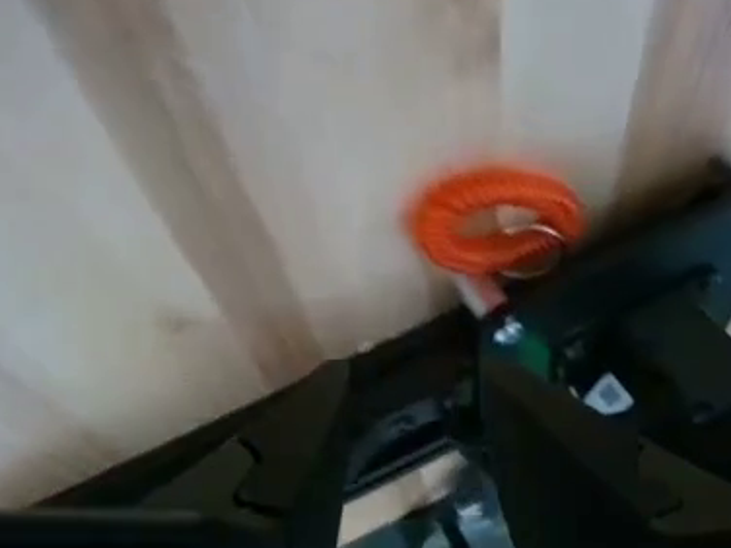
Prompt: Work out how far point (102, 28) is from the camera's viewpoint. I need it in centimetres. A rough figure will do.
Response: 11

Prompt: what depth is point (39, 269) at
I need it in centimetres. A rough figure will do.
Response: 14

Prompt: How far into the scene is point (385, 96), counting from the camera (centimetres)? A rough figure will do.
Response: 14

